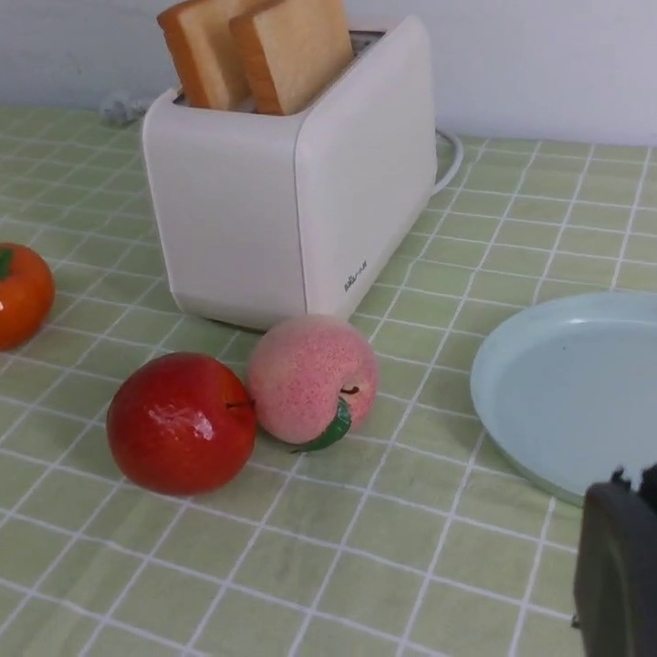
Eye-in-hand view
Prompt: Using a camera-centered coordinate system with x right, y down, z forward, where is the pink peach, in inches?
Response: (0.0, 0.8, 18.0)

Prompt: From the gripper camera's point of view, where exactly is the red apple? Please answer with x, y, z in inches using the axes x right, y down, z forward.
Response: (-2.7, 1.7, 17.3)

